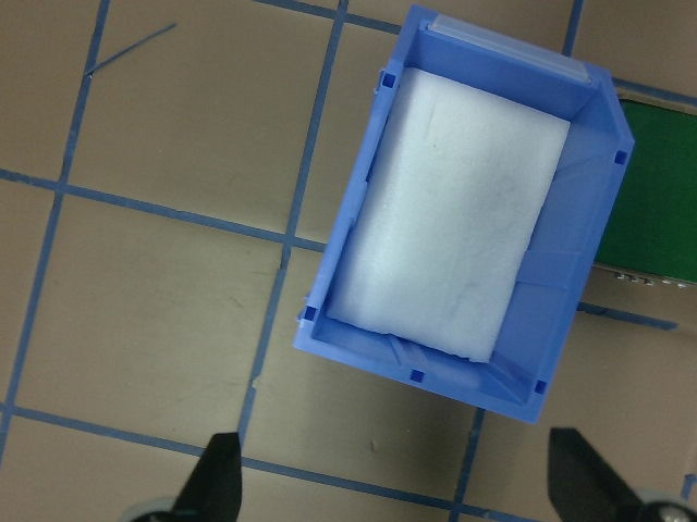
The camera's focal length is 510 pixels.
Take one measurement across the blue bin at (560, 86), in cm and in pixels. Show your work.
Actual size ≈ 19.8 cm
Opposite edges: (352, 175), (594, 255)
Size in pixels = √((594 - 352)² + (255 - 175)²) = 255 px
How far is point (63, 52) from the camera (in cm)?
51.8
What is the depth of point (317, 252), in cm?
52.7
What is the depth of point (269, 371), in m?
0.528
